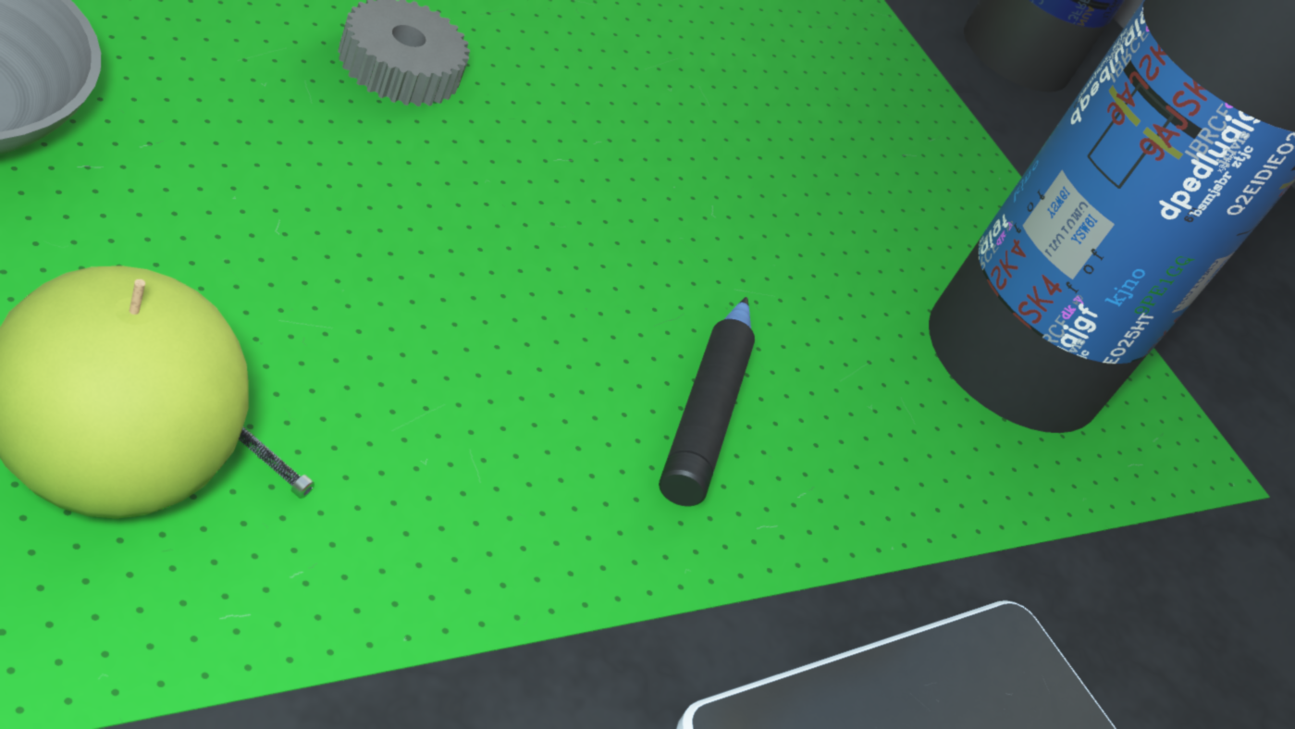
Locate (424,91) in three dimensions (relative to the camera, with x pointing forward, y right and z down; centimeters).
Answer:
(59.2, -8.3, -10.2)

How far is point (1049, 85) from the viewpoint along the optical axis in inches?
30.92

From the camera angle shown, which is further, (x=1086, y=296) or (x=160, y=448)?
(x=1086, y=296)

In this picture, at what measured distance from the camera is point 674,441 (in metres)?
0.51

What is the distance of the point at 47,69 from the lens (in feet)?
1.71

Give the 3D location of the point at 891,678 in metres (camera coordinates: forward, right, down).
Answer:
(0.479, 0.074, 0.095)

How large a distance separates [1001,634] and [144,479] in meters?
0.27

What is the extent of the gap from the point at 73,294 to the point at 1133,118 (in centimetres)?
33.3

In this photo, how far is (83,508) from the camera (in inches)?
15.86

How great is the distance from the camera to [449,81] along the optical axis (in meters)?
0.60

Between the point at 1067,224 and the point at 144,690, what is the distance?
33.6 centimetres

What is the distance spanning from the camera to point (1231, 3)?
48.6 cm

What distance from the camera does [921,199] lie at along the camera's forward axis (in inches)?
26.76

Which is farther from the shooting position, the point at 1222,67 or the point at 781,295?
the point at 781,295

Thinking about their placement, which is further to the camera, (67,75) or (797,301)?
(797,301)

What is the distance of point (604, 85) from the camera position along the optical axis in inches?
25.64

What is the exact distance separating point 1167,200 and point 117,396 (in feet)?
1.10
